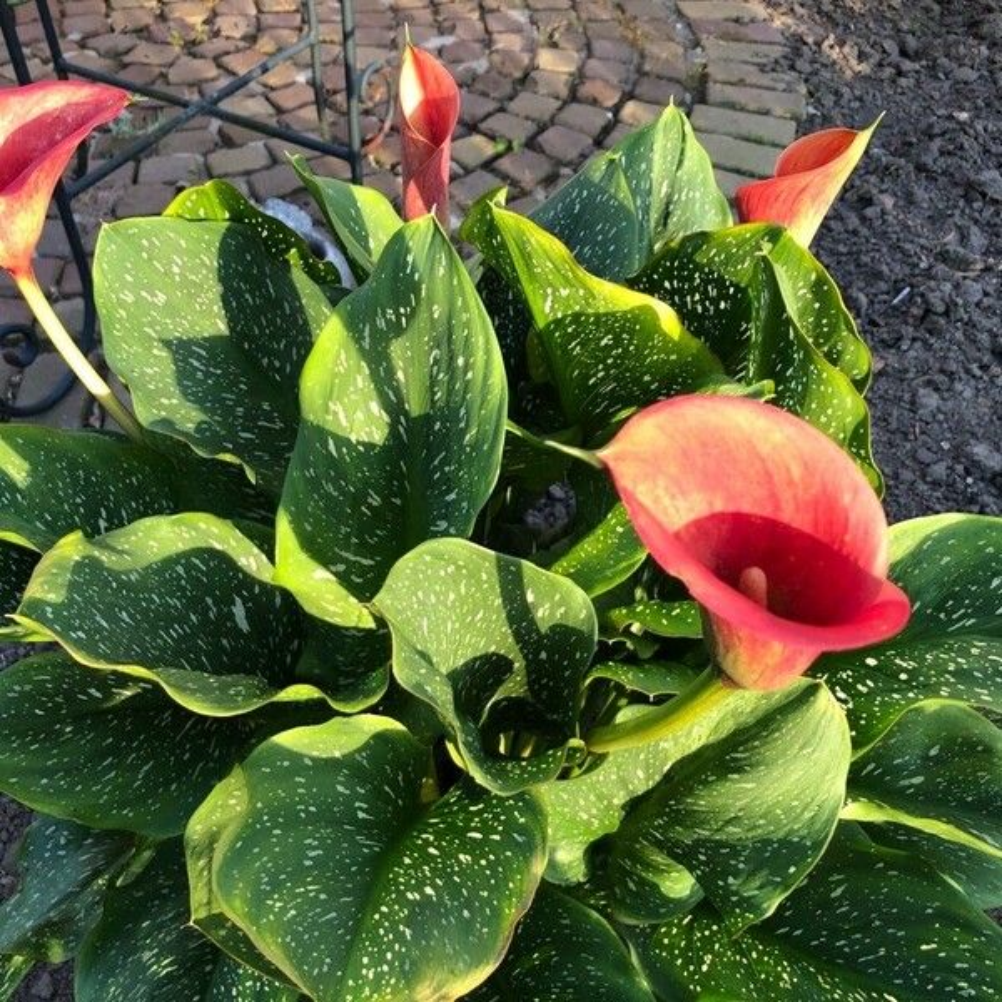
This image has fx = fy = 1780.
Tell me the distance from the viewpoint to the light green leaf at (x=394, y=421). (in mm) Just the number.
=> 769
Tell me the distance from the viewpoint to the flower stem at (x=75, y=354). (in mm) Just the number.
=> 836
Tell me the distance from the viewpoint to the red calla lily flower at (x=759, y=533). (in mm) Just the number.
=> 597
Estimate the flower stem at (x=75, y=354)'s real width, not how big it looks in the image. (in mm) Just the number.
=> 8
